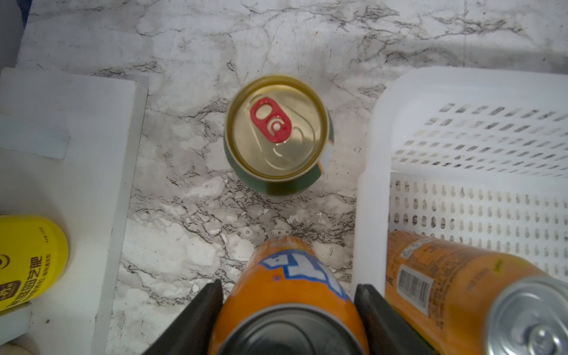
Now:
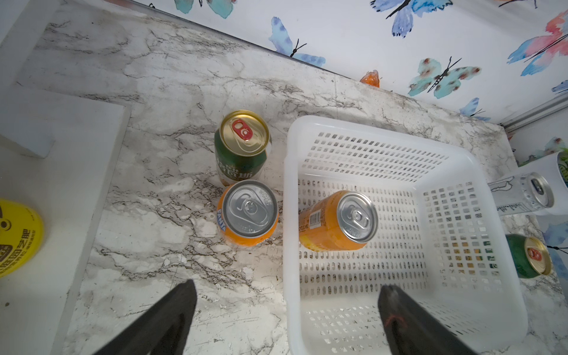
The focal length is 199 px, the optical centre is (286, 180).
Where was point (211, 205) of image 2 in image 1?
[247, 216]
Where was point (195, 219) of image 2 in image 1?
[227, 235]
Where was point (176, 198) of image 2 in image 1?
[203, 205]
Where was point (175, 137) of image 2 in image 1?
[200, 119]
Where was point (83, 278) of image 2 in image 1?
[114, 296]
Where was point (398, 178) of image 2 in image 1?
out of view
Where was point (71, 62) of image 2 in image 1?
[83, 28]
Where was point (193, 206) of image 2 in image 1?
[224, 218]
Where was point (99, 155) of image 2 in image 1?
[113, 153]
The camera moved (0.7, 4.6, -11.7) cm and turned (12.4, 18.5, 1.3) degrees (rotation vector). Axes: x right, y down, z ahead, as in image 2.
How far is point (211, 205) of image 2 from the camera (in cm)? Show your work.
In image 1: (247, 216)
Lens distortion: small
Corrected for the turn = (247, 216) rotated by (-12.4, -18.5, -1.3) degrees = (168, 274)
Disparity in y = 274 - 205 = 69 px
Pixels from centre = 274 - 180 = 94 px
Depth = (focal length × move down - pixels from centre × move ahead) / disparity = (199 × 4.6 - 94 × (-11.7)) / 69 = (915.4 - (-1099.8)) / 69 = 2015.2 / 69 = 29.2 cm
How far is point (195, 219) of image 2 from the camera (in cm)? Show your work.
In image 1: (227, 235)
Lens distortion: small
Corrected for the turn = (227, 235) rotated by (-12.4, -18.5, -1.3) degrees = (137, 304)
Disparity in y = 304 - 219 = 85 px
Pixels from centre = 304 - 180 = 124 px
Depth = (focal length × move down - pixels from centre × move ahead) / disparity = (199 × 4.6 - 124 × (-11.7)) / 85 = (915.4 - (-1450.8)) / 85 = 2366.2 / 85 = 27.8 cm
